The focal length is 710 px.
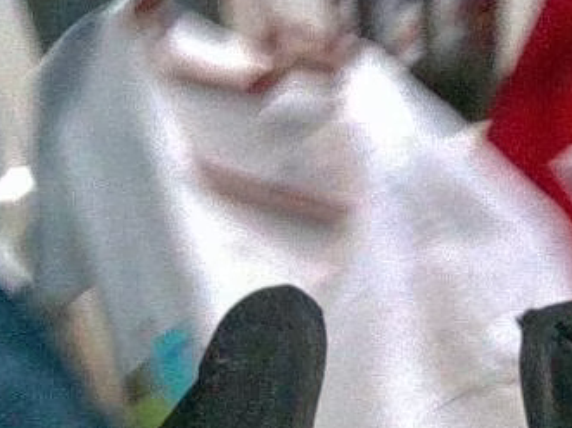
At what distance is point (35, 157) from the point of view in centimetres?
44.0

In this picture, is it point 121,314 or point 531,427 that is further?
point 121,314

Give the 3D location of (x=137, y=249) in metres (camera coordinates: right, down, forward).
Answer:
(-0.080, 0.020, 0.395)

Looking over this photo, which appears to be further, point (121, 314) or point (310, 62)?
point (121, 314)

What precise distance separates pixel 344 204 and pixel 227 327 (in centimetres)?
20.1

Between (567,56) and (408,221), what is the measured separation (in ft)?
0.77

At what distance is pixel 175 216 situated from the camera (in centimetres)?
35.7

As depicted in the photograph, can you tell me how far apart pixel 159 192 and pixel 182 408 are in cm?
29.6

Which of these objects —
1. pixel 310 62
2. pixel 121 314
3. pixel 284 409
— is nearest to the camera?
pixel 284 409

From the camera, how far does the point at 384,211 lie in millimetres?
266

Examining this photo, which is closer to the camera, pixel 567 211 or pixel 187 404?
pixel 187 404

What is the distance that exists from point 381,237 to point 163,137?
131 mm

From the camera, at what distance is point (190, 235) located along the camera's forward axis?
0.35m

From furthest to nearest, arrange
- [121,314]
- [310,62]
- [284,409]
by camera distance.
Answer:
[121,314], [310,62], [284,409]

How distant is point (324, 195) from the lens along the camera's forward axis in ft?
0.96

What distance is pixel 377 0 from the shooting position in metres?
0.96

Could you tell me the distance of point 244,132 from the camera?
0.32 meters

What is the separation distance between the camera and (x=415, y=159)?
0.845 feet

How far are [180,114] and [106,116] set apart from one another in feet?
0.18

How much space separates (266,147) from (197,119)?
0.04 meters

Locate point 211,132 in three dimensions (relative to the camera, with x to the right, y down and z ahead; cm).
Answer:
(-3.3, -3.7, 33.0)

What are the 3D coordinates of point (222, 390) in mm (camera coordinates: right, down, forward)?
(-6, 18, 72)

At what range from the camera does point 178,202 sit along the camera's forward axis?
35.5 cm
